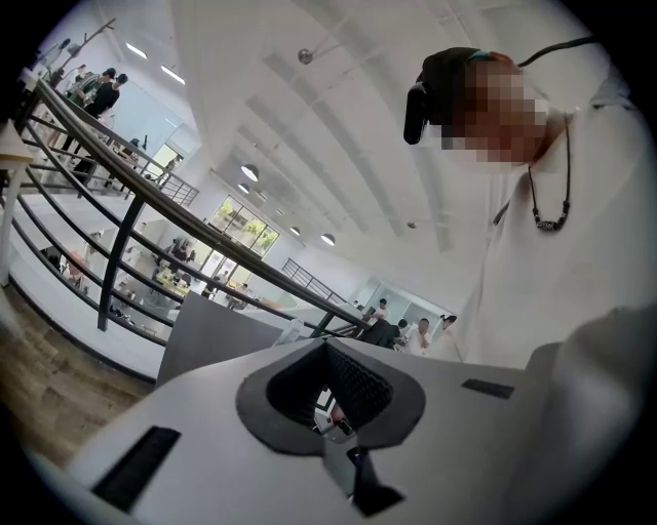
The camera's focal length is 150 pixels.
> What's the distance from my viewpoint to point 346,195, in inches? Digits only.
167.6
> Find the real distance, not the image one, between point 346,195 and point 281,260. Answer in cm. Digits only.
476.5
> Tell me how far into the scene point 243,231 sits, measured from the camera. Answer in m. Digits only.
6.441
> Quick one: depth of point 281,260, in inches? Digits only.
299.0
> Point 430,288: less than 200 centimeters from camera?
No.
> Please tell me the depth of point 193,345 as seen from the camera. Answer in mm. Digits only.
334
